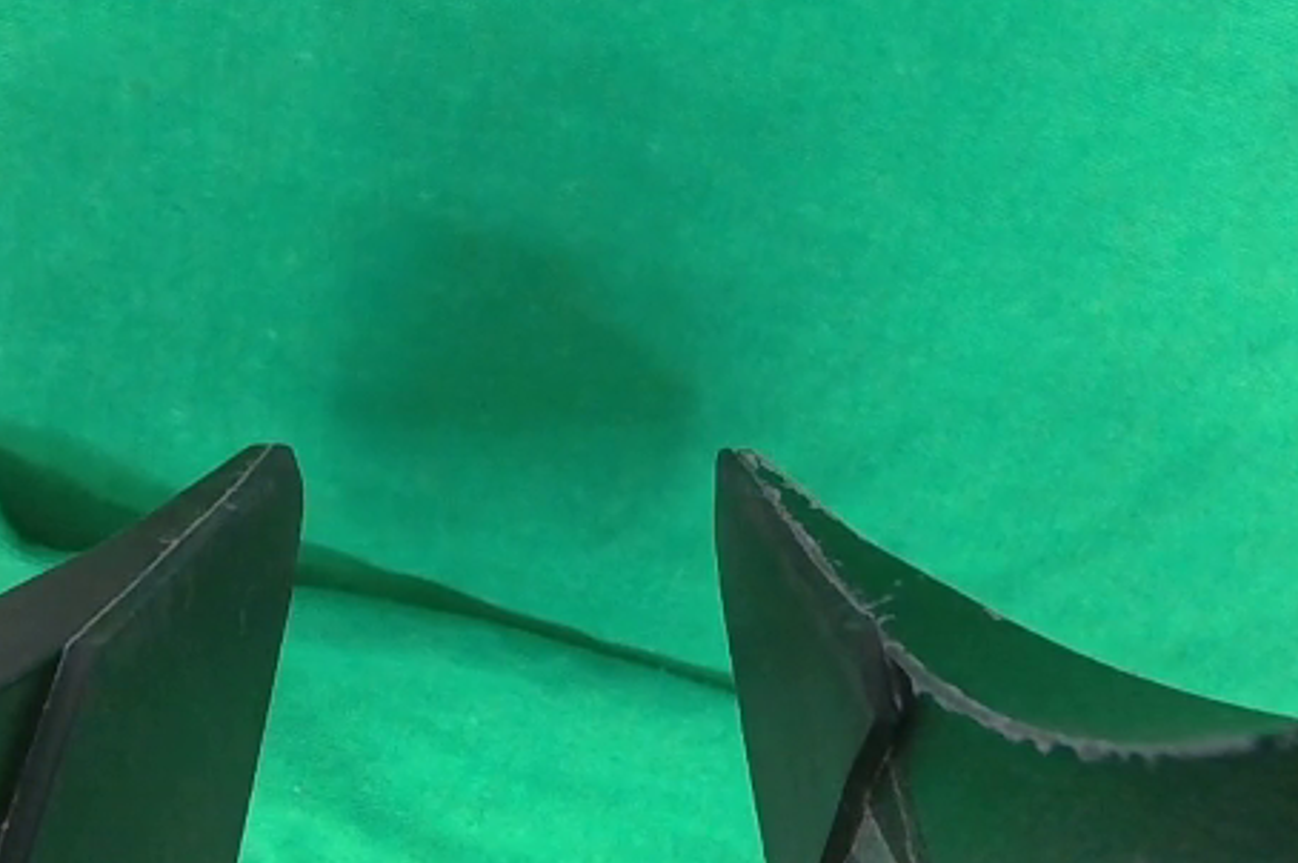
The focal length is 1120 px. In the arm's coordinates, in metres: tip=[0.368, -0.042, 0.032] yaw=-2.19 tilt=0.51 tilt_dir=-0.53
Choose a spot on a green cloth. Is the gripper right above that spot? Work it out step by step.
Green cloth: at (504, 50)
Spot straight below the gripper: (515, 406)
Offset right in the image ≈ -0.002 m
Offset up in the image ≈ 0.053 m
Image right, in the arm's axes = (cos(yaw), sin(yaw)) = (cos(-2.19), sin(-2.19)) = (-0.580, -0.814)
Image up, in the arm's axes = (-sin(yaw), cos(yaw)) = (0.814, -0.580)
Move = offset right × image right + offset up × image up = -0.002 × (-0.580, -0.814) + 0.053 × (0.814, -0.580) = (0.044, -0.029) m
New position = tip + move = (0.368, -0.042) + (0.044, -0.029) = (0.412, -0.071) m
Distance to move = √(0.044² + (-0.029)²) = 0.053 m
Lined up (within 0.02 m)? 0.053 ≥ 0.02, so no
